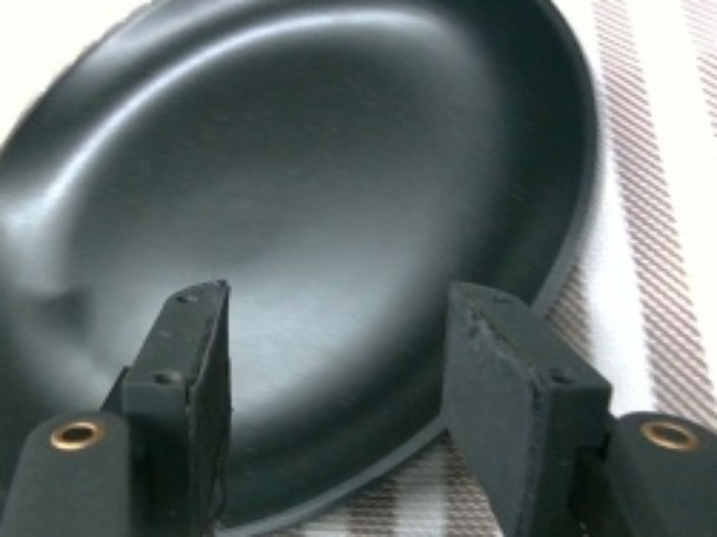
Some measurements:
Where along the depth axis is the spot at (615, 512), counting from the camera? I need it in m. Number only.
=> 0.072
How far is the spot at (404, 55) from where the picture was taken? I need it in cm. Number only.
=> 21.0
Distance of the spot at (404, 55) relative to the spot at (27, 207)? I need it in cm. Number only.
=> 14.7
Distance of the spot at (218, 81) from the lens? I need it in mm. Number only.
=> 233
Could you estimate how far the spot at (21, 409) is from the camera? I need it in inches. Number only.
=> 6.7
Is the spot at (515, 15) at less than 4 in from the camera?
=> No.
